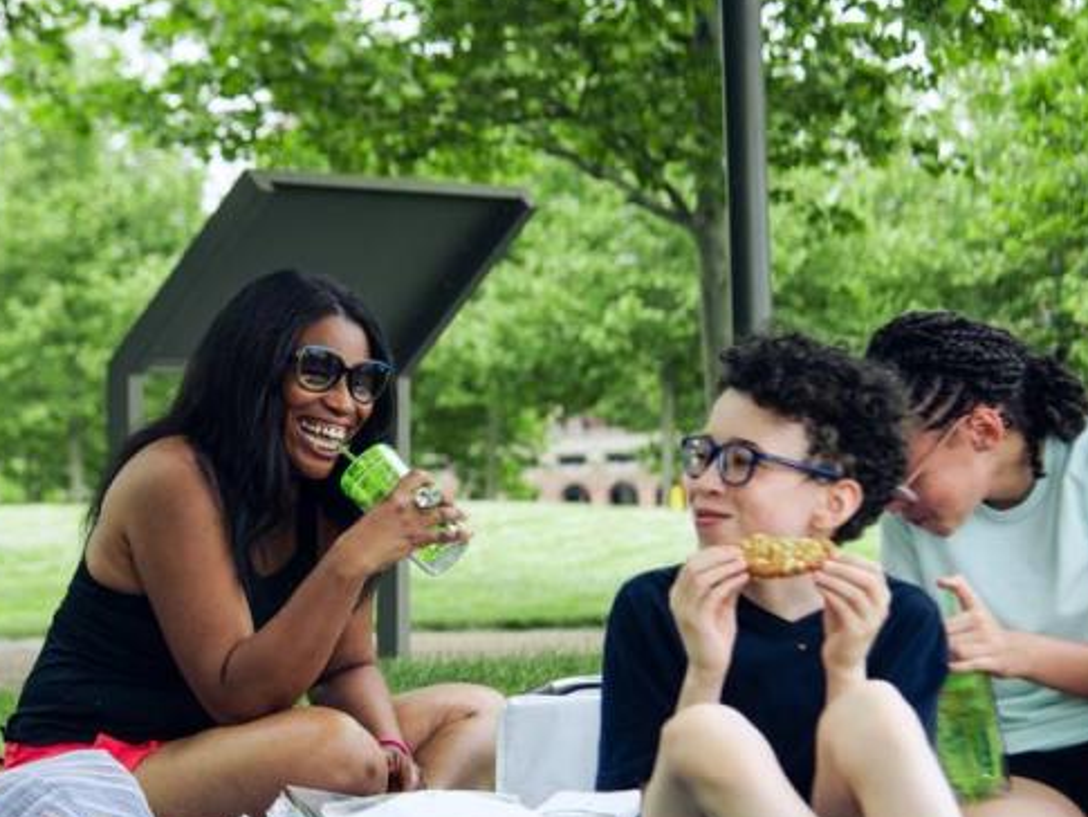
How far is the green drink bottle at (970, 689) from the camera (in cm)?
360.5
